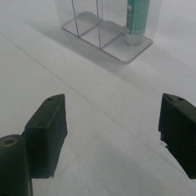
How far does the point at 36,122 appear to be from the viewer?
0.072 meters

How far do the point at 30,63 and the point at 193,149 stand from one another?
207 millimetres

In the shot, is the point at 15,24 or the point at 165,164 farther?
the point at 15,24

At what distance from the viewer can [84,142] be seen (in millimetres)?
162

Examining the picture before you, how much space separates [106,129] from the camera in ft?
0.552

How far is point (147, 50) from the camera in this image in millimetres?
228

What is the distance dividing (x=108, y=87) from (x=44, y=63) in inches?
3.51

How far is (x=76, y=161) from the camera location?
153 mm

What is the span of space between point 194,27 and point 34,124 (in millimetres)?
263

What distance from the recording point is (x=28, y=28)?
0.277 metres

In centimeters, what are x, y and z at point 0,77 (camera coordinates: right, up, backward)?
(-11.7, 2.5, -21.7)

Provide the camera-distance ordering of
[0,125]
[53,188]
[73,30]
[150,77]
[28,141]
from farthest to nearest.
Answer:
[73,30] → [150,77] → [0,125] → [53,188] → [28,141]

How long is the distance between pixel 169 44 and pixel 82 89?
12.8cm

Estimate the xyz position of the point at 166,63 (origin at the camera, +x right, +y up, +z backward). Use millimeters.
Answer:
(80, 40, -212)

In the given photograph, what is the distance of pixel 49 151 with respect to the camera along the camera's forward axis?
0.234ft

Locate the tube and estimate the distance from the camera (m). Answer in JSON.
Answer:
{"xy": [136, 15], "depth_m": 0.192}

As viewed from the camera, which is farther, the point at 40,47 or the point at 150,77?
the point at 40,47

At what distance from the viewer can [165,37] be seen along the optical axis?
0.241 meters
